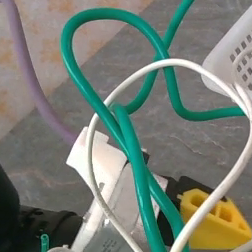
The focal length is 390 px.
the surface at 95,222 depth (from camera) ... 0.206 m
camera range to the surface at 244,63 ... 0.417 m
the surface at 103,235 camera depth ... 0.210 m
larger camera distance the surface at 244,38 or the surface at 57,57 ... the surface at 57,57
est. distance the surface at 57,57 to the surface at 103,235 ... 0.609 m
